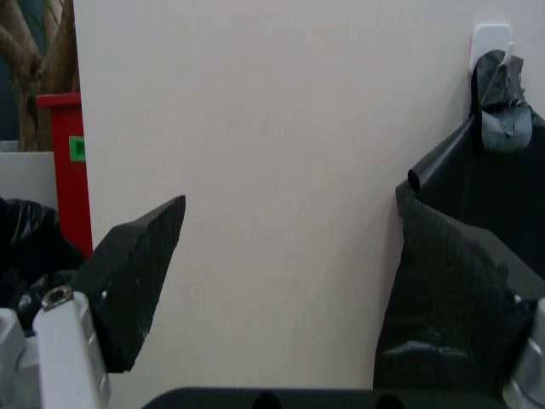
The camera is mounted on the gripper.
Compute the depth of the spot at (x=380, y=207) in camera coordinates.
approximately 42.7 centimeters

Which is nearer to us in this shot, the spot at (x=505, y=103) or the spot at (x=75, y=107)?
the spot at (x=505, y=103)

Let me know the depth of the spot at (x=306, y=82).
approximately 40.4 centimeters

